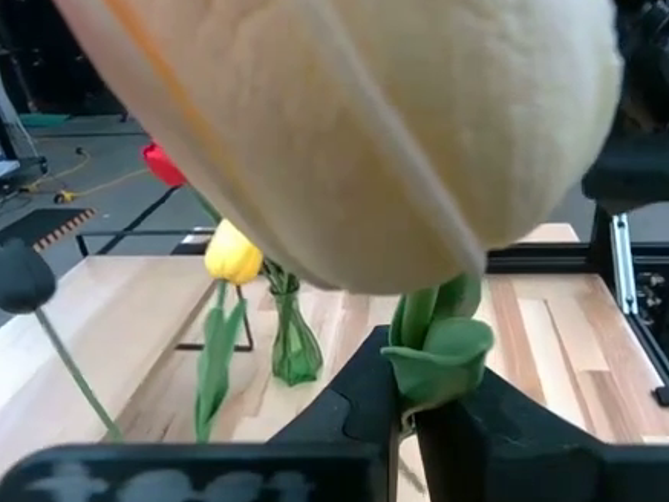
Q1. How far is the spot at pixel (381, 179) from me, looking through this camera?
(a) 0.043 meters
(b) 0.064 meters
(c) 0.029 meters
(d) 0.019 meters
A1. b

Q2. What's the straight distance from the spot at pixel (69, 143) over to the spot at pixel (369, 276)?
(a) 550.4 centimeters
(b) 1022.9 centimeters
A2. a

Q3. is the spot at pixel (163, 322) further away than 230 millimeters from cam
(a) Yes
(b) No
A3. a

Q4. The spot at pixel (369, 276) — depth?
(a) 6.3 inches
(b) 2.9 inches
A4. b

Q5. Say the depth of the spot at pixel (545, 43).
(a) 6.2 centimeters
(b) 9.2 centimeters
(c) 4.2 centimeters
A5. a

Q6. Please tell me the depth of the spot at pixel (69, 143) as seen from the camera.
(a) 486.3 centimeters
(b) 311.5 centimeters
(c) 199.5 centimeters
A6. a

